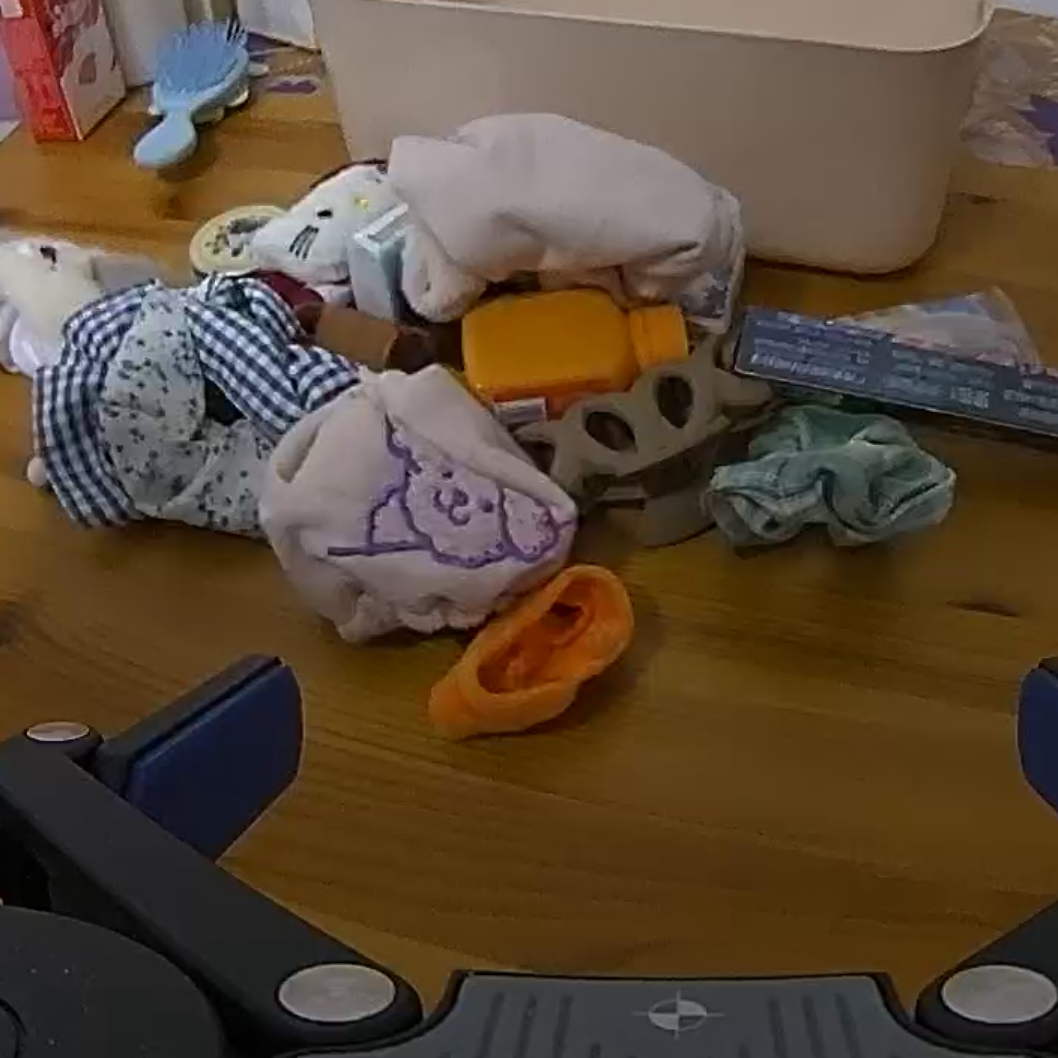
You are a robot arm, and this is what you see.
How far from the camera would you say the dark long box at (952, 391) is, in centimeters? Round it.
I'd estimate 40 cm.
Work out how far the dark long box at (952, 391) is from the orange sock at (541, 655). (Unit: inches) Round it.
Estimated: 7 in.
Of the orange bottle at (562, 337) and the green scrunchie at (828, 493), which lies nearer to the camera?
Should be the green scrunchie.
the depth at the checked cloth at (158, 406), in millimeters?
Roughly 398 mm.
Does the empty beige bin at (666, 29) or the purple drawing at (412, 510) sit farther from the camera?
The empty beige bin is further away.
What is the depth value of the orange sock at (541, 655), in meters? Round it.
It's 0.36 m away.
